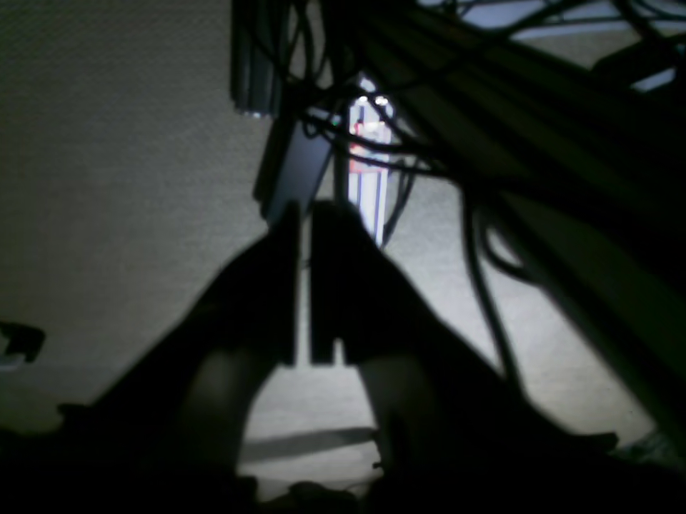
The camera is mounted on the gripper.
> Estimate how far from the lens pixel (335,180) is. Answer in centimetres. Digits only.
63.4
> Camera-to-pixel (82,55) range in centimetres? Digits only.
49.1
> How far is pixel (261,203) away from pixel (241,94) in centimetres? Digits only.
19.6
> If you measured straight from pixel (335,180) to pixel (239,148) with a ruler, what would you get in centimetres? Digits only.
16.1
